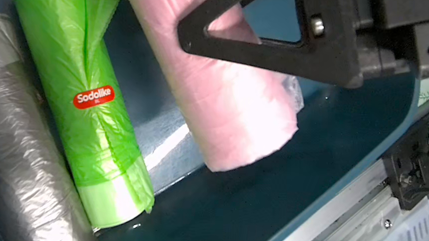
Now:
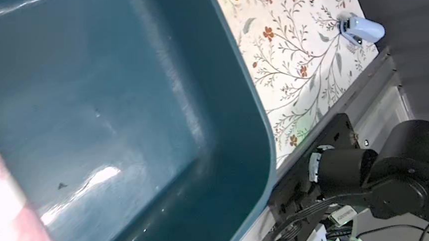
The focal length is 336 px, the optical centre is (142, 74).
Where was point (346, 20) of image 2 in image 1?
out of view
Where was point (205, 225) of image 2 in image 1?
[337, 141]
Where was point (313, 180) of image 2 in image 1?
out of view
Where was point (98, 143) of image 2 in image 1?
hidden
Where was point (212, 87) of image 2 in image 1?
hidden
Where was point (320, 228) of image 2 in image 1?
out of view
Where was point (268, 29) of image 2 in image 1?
out of view
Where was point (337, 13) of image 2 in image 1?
out of view
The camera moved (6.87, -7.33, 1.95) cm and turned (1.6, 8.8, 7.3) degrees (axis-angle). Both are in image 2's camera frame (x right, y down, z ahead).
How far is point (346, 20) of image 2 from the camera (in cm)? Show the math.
Match in image 1: out of view, so can't triangulate
Depth ≈ 52.1 cm
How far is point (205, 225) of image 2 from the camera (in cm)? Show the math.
Match in image 1: (337, 141)
Lens distortion: small, but non-square pixels can throw off triangulation
Depth ≈ 27.1 cm
